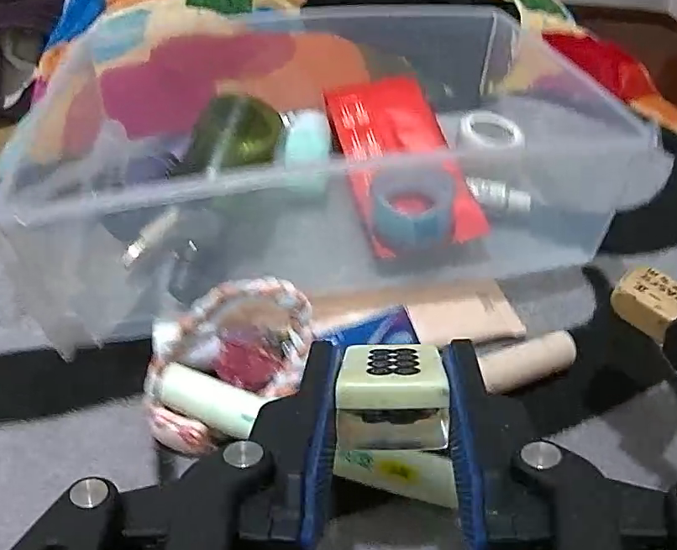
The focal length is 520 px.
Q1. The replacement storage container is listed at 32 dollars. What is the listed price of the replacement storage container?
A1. 32 dollars.

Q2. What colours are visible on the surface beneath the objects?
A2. Grey and black.

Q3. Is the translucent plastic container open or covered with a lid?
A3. The translucent plastic container is open at the top.

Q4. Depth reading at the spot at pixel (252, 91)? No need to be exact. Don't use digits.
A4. Twenty-nine centimetres.

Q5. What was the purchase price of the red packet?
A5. The photo does not show what the red packet cost, so I cannot tell.

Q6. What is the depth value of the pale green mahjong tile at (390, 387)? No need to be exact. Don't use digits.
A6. Eleven centimetres.

